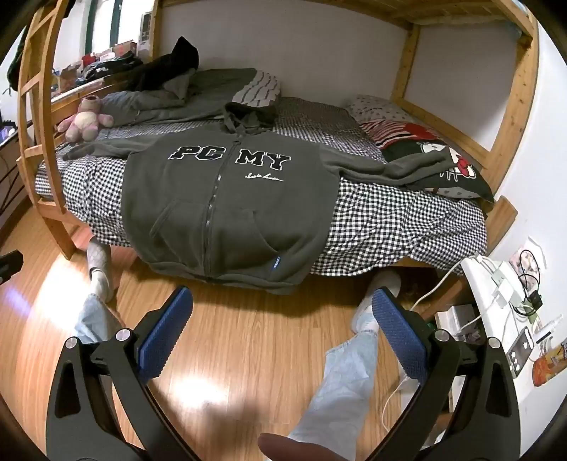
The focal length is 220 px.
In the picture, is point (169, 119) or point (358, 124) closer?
point (169, 119)

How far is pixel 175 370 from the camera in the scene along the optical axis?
0.637 metres

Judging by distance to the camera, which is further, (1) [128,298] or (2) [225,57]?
(2) [225,57]

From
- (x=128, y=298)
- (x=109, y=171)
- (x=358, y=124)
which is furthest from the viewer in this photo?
(x=358, y=124)

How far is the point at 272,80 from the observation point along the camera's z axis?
4.332 ft

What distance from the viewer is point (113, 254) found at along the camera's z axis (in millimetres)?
934

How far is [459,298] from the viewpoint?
524 millimetres

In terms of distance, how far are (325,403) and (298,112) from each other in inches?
54.18

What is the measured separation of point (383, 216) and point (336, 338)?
54.7cm

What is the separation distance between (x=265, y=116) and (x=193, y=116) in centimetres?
35.2

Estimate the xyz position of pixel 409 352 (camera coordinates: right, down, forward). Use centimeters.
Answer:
(5.5, 5.3, 7.3)

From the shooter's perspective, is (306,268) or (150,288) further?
(150,288)

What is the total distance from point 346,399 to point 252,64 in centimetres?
194.1

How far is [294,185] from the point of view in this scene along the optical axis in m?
0.622

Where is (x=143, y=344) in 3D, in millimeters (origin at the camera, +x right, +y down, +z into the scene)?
(-56, 46, 66)

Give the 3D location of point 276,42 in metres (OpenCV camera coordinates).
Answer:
(-0.050, -1.382, 1.171)

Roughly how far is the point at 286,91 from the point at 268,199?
1.324 m

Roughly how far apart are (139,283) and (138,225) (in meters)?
0.477

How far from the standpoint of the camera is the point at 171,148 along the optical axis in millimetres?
646

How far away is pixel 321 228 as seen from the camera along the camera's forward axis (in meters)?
0.594

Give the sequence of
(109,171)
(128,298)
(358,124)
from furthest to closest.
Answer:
(358,124) → (128,298) → (109,171)

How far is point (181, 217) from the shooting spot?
1.845ft

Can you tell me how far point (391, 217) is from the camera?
1.978 feet
